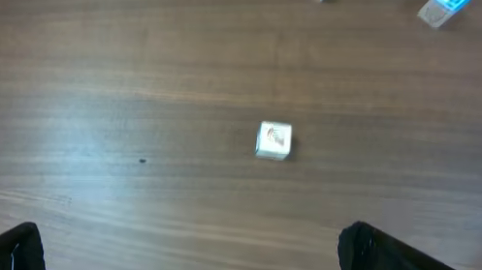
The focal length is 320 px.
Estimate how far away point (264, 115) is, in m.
0.357
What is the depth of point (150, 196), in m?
0.338
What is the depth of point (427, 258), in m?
0.069
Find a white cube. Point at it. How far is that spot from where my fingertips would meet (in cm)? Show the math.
Where the fingertips would meet: pixel (193, 238), depth: about 9.5 cm
White cube: pixel (274, 135), depth: about 31.8 cm
Ahead = object depth - fingertip depth = 31.8 - 9.5 = 22.3 cm
Right of the fingertips: about 8.0 cm
Down from the fingertips: about -2.5 cm
Straight-line distance = sqrt(ahead^2 + right^2 + down^2) = sqrt(22.3^2 + 8.0^2 + (-2.5)^2) = 23.8 cm
